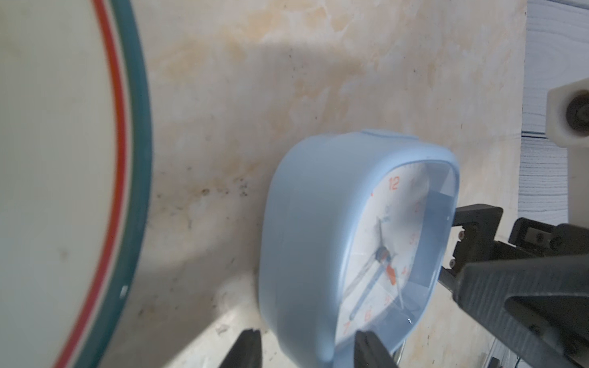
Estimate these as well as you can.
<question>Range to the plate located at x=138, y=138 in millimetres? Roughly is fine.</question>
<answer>76</answer>
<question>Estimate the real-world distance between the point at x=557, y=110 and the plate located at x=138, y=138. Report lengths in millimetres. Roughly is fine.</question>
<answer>189</answer>
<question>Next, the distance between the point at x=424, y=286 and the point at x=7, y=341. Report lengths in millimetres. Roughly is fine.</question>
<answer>161</answer>
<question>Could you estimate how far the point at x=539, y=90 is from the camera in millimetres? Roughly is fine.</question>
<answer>449</answer>
